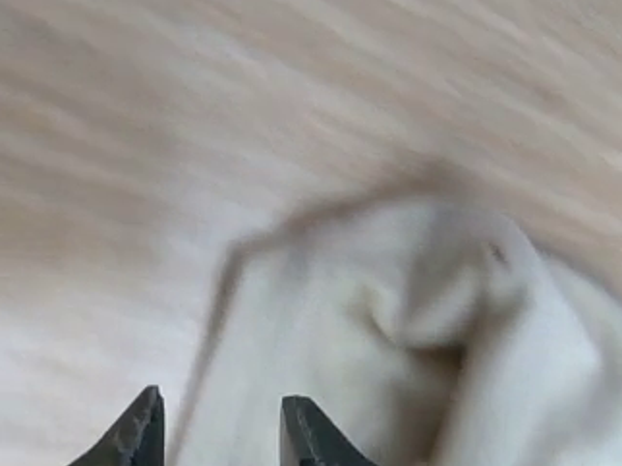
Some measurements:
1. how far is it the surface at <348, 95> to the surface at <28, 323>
approx. 0.092 m
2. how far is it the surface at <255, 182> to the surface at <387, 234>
approx. 0.041 m
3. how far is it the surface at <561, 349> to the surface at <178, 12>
approx. 0.130 m
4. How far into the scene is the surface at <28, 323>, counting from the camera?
approx. 0.169 m
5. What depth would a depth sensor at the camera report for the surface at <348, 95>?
approx. 0.185 m
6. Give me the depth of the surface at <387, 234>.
approx. 0.202 m
